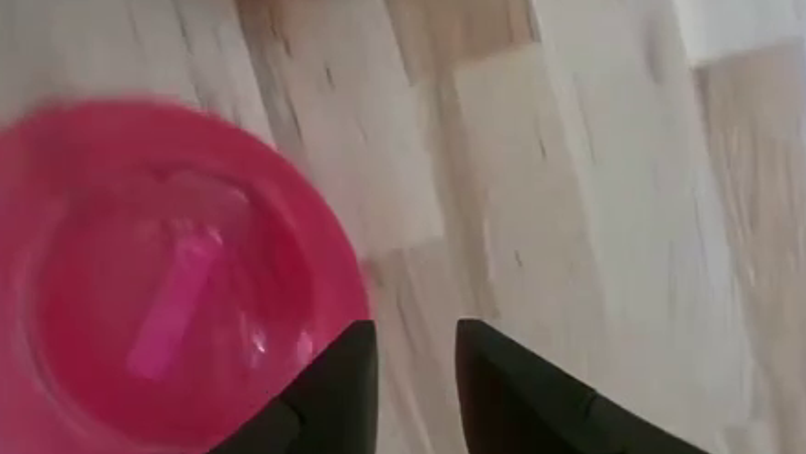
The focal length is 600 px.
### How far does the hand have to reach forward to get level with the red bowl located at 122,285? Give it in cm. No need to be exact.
Around 7 cm forward.

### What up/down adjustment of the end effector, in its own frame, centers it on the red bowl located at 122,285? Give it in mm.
Go 21 mm down.

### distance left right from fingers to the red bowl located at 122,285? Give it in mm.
Around 85 mm to the left.

